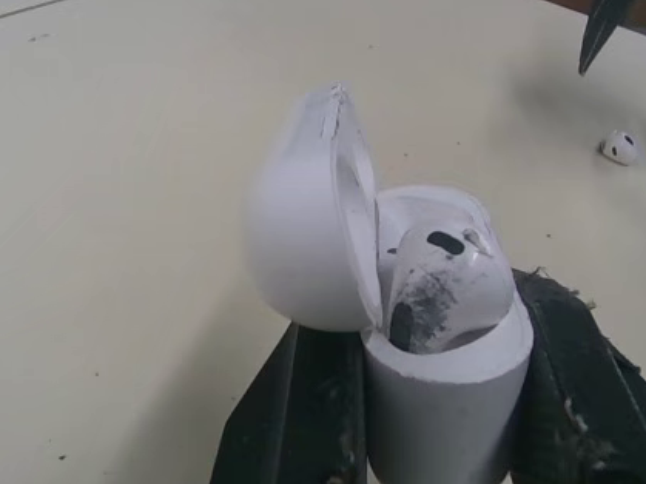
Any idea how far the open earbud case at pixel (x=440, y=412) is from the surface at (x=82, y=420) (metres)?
0.098 m
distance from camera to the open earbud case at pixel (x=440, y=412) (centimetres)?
6.5 cm
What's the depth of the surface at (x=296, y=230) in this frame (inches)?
2.5 in
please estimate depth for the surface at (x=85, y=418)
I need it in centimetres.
13.6 cm
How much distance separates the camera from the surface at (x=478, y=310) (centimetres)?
6.6 cm
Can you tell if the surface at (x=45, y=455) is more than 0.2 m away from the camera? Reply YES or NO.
NO
